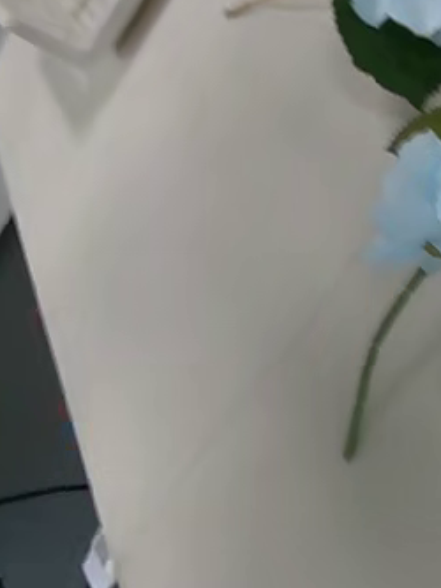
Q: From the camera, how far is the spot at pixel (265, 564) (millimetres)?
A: 386 millimetres from the camera.
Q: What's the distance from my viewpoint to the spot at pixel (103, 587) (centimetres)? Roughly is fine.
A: Estimated at 166 centimetres.
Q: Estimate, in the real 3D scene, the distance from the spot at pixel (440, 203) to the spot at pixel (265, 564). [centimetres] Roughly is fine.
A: Close to 24 centimetres.
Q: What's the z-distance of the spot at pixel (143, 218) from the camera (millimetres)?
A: Close to 593 millimetres.
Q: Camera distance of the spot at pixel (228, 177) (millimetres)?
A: Estimated at 514 millimetres.
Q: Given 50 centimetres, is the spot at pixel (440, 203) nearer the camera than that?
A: yep
